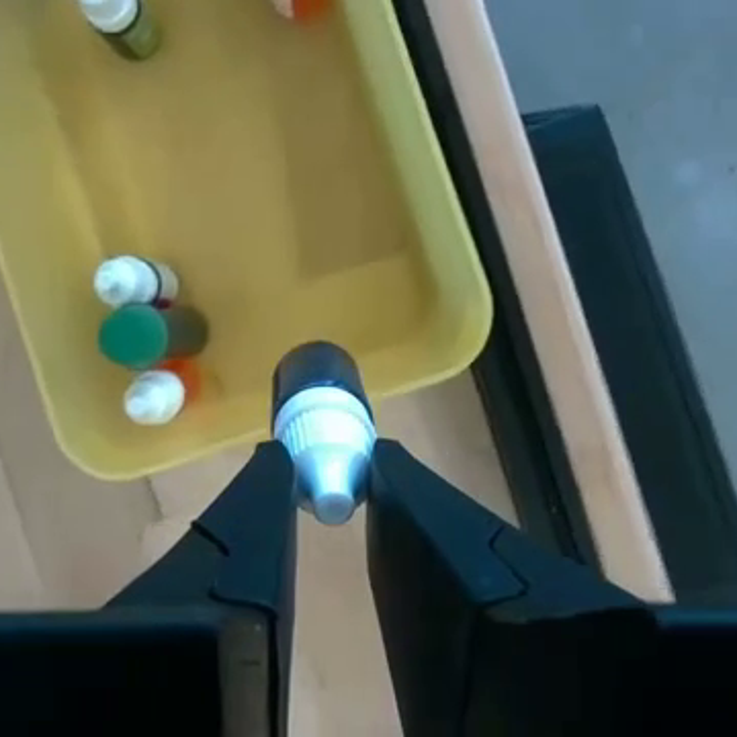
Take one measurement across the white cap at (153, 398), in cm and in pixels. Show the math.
Physical size ≈ 1.8 cm
Opposite edges: (125, 398), (183, 398)
Size in the image = 183 - 125 = 58 px
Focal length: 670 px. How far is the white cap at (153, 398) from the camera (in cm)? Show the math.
Depth = focal length * physical size / size in the image = 670 * 1.8 / 58 = 20.8 cm
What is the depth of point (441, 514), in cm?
7.9
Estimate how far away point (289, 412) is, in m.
0.109
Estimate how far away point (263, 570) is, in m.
0.065
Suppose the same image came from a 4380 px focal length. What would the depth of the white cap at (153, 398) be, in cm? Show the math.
Depth = focal length * physical size / size in the image = 4380 * 1.8 / 58 = 135.9 cm
